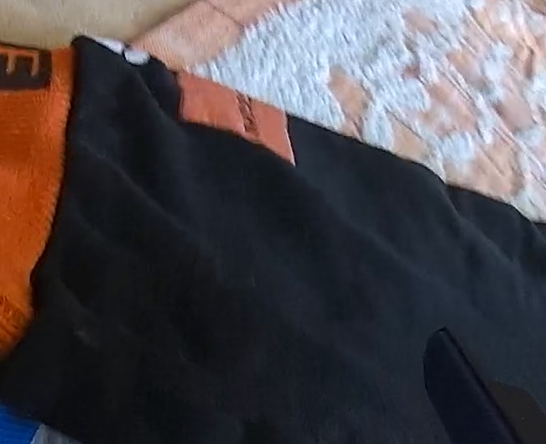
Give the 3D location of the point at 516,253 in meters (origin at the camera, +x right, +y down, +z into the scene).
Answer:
(0.107, 0.015, 0.210)

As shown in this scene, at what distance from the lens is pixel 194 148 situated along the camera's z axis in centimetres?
13.7

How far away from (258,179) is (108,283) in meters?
0.056

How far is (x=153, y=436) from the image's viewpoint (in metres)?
0.100

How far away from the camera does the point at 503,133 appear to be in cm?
26.3

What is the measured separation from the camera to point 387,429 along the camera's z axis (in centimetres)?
13.1

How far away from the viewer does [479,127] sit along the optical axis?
0.250m

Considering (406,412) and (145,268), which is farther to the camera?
(406,412)

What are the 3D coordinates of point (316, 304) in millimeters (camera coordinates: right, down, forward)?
(12, 22, 137)

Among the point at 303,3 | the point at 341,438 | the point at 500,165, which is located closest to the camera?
the point at 341,438

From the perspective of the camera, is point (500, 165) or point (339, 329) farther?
point (500, 165)

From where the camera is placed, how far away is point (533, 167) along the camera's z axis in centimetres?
26.7

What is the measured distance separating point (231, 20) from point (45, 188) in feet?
0.374

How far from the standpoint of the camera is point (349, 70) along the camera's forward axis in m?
0.212

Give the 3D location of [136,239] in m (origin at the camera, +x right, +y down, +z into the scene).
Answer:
(-0.031, 0.004, 0.113)

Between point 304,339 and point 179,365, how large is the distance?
0.116 ft

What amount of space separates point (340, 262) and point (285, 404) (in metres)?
0.048

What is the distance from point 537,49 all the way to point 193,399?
40.9 cm

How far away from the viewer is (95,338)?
98 mm

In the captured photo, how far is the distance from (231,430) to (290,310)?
1.38 inches

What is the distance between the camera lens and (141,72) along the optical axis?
0.139m

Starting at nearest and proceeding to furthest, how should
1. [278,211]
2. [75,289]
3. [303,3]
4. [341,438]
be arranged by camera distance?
[75,289] → [341,438] → [278,211] → [303,3]

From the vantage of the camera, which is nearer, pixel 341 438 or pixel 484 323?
pixel 341 438
